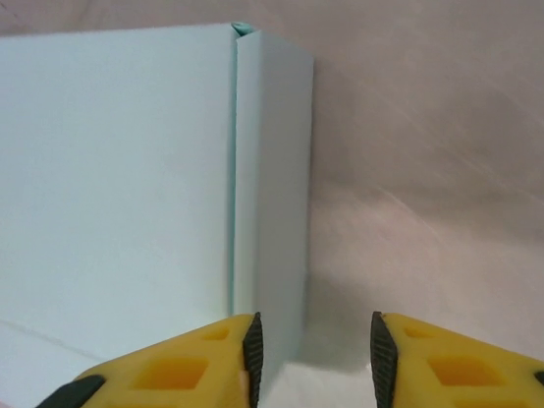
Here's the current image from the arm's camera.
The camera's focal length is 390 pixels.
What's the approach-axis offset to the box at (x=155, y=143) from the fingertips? ~0.035 meters
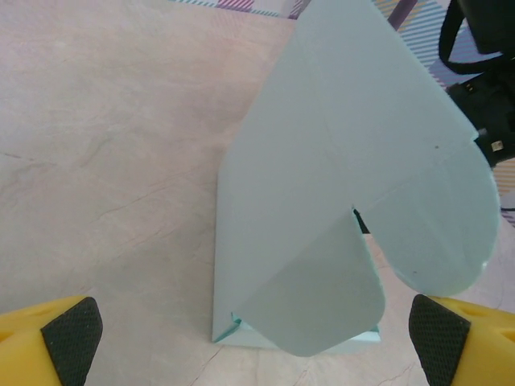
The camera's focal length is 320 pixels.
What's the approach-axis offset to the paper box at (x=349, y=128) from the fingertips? ~0.049 meters
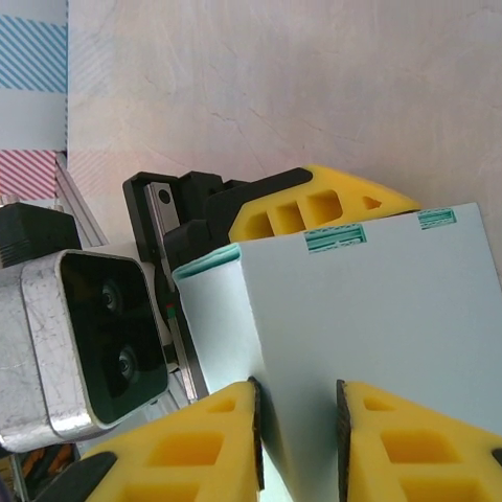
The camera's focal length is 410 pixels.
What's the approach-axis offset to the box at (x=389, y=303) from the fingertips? ~0.023 meters
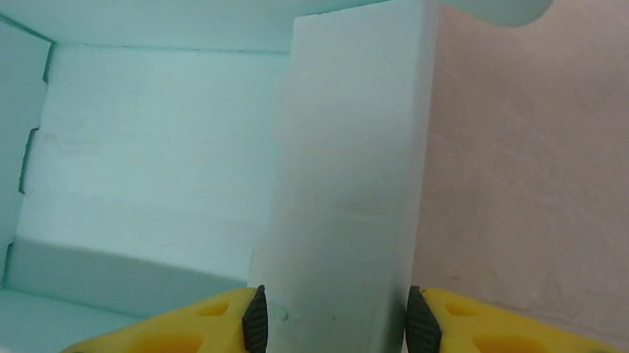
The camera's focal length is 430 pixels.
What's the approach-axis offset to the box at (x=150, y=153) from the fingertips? ~0.074 meters
